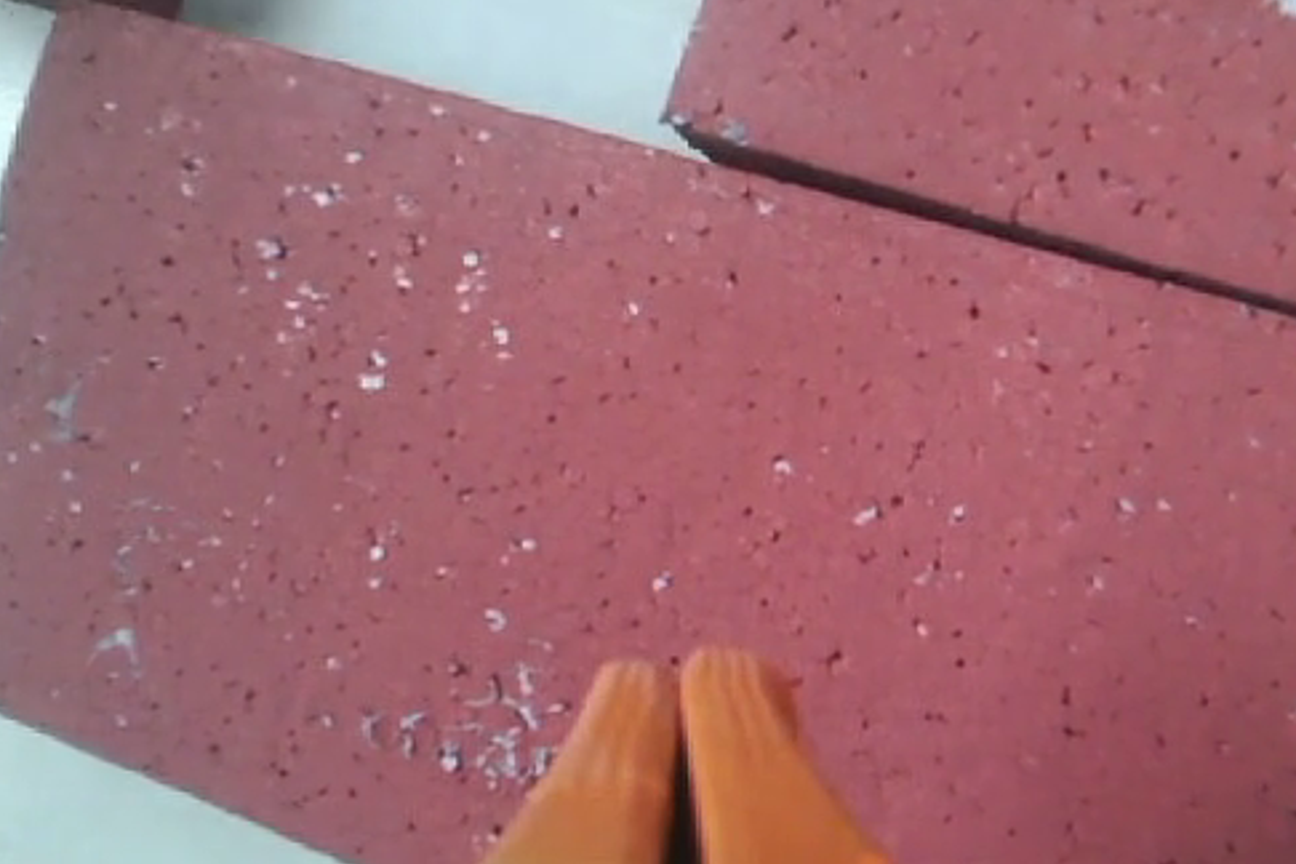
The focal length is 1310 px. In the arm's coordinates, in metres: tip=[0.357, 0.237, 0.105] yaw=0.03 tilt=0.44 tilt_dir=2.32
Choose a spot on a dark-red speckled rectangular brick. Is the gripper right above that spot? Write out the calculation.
Dark-red speckled rectangular brick: at (385, 404)
Spot straight below the gripper: (824, 621)
Gap right in the image ≈ -0.070 m
Gap up in the image ≈ 0.029 m
Image right, in the arm's axes = (cos(yaw), sin(yaw)) = (cos(0.03), sin(0.03)) = (1.000, 0.030)
Image up, in the arm's axes = (-sin(yaw), cos(yaw)) = (-0.030, 1.000)
Move = gap right × image right + gap up × image up = -0.070 × (1.000, 0.030) + 0.029 × (-0.030, 1.000) = (-0.071, 0.027) m
New position = tip + move = (0.357, 0.237) + (-0.071, 0.027) = (0.286, 0.264) m
Distance to move = √((-0.071)² + 0.027²) = 0.076 m
Lined up (within 0.02 m)? 0.076 ≥ 0.02, so no
